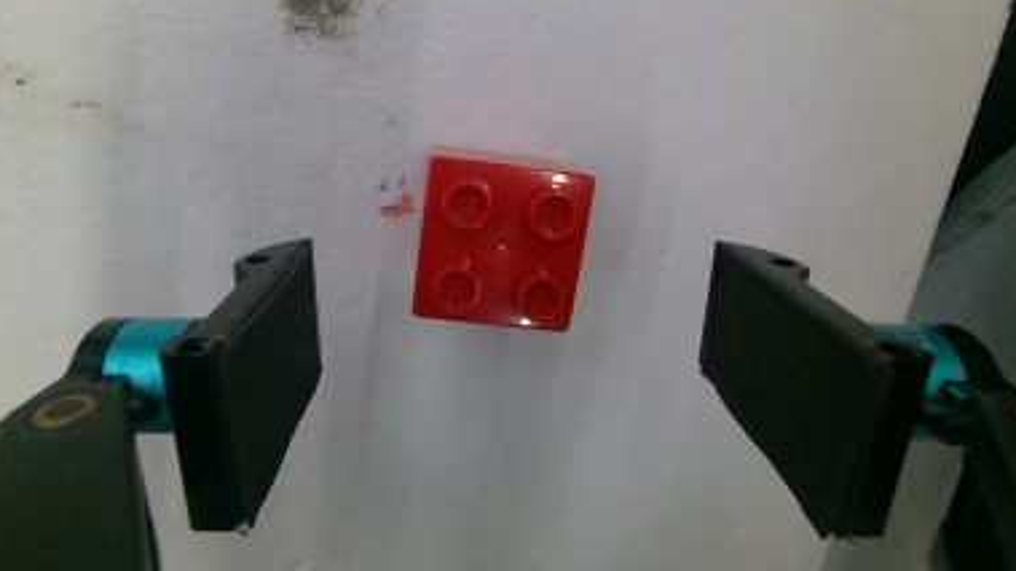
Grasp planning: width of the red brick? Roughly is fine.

3 cm

